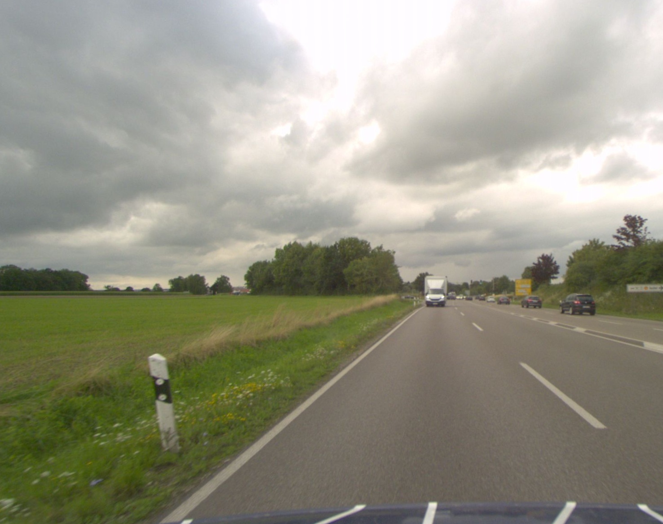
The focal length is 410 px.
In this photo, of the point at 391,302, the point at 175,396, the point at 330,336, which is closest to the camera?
the point at 175,396

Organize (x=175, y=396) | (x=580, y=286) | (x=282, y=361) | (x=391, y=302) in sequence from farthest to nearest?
1. (x=580, y=286)
2. (x=391, y=302)
3. (x=282, y=361)
4. (x=175, y=396)

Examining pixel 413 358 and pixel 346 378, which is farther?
pixel 413 358

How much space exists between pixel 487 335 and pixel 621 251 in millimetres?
35398

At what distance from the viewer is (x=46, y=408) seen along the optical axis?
21.9 ft

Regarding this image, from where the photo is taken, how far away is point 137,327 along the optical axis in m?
21.4

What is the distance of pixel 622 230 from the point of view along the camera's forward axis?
125 feet

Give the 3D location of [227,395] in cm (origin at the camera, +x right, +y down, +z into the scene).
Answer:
(-174, 241, 781)

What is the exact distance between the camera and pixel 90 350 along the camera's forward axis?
1385 cm

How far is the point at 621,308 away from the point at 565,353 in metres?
28.9

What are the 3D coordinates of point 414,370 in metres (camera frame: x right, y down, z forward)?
(1.80, 2.31, 8.45)

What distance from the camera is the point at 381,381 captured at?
763cm

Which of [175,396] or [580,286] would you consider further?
[580,286]

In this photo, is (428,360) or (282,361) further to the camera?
(282,361)

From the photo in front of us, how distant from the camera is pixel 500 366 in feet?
26.5

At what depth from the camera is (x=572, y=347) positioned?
10557 mm

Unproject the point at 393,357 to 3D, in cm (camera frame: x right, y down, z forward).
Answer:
(164, 246, 1037)

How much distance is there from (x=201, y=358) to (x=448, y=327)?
439 inches

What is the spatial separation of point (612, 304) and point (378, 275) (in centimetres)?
3588

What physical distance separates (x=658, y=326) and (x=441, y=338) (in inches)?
514

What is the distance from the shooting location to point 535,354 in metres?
9.37

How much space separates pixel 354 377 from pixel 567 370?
4.40 metres

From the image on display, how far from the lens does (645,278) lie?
103 ft
